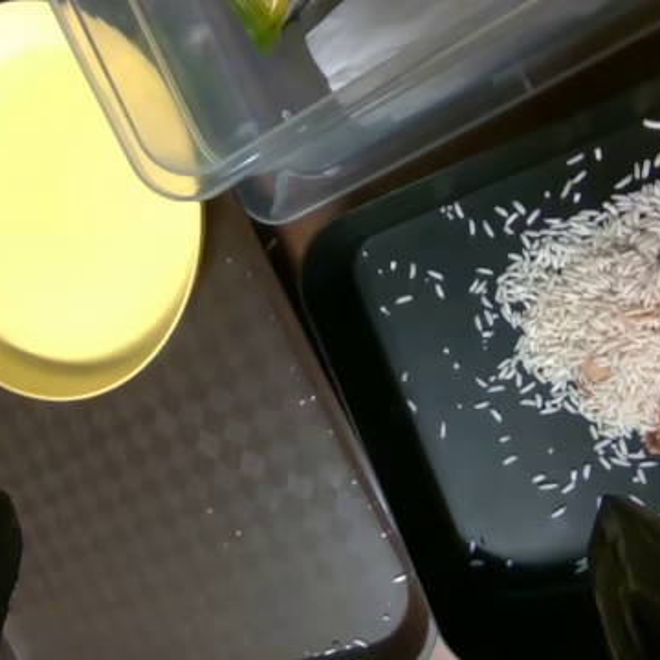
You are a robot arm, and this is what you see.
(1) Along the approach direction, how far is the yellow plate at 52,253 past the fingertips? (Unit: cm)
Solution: Around 21.9 cm to go.
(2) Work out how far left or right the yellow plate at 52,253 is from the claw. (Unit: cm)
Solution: Around 12.7 cm to the left.
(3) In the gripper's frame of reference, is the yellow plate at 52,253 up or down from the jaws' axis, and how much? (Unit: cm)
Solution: Move 2.1 cm down.
